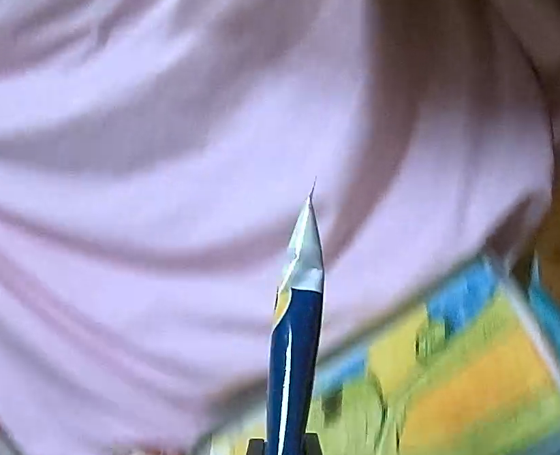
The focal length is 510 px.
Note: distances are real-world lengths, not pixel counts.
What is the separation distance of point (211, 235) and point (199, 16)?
231 mm

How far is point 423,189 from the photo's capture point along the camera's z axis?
0.433m

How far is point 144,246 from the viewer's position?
1.691ft

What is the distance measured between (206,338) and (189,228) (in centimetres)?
11.0

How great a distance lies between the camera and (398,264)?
0.425 metres

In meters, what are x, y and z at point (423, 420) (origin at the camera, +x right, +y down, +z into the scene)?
(0.099, 0.129, 0.317)

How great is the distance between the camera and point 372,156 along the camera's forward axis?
442 millimetres

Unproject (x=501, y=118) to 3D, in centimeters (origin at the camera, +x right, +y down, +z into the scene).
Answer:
(19.0, -10.3, 40.7)

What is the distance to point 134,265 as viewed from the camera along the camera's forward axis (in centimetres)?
53.3

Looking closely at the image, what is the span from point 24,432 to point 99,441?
0.124m

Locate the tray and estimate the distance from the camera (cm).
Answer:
(467, 373), 32.4 cm

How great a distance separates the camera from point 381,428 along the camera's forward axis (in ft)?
1.135

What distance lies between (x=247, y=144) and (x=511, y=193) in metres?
0.250

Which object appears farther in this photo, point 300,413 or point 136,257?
point 136,257

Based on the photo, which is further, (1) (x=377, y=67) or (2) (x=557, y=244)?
(1) (x=377, y=67)

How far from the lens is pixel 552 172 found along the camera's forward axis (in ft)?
1.217

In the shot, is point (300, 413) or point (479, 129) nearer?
point (300, 413)

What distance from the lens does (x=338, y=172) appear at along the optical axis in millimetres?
440
